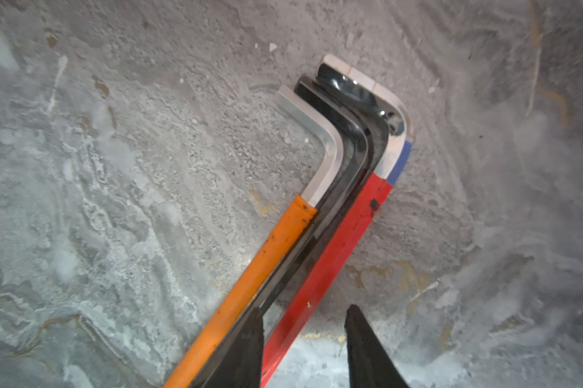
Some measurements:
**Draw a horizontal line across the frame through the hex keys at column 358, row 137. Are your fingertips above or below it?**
Below

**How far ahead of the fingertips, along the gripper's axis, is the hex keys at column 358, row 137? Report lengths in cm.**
3.5 cm

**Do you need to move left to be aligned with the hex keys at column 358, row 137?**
No

